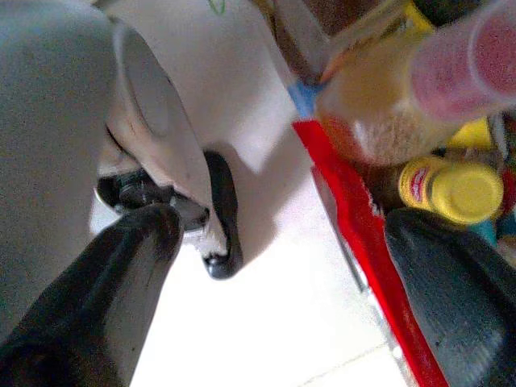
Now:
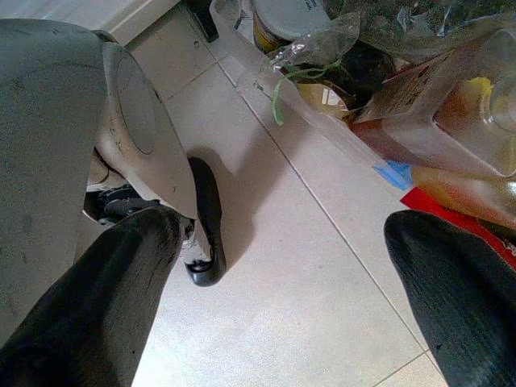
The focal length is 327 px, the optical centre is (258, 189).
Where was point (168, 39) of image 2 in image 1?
out of view
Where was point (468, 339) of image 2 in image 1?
on the gripper
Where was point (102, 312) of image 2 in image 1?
on the gripper
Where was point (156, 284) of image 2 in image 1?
on the gripper
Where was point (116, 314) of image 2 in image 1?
on the gripper
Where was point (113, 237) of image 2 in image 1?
on the gripper
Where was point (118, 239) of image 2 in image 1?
on the gripper
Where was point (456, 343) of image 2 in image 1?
on the gripper
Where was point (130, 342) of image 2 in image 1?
on the gripper
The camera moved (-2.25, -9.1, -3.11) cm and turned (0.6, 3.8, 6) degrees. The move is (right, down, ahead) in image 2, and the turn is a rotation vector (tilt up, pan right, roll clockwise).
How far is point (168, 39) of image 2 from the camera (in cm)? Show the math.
Match in image 1: out of view, so can't triangulate
Estimated depth ≈ 55.7 cm
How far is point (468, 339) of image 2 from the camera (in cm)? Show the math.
Match in image 1: it moves with the camera, so can't triangulate
Estimated depth ≈ 6.5 cm
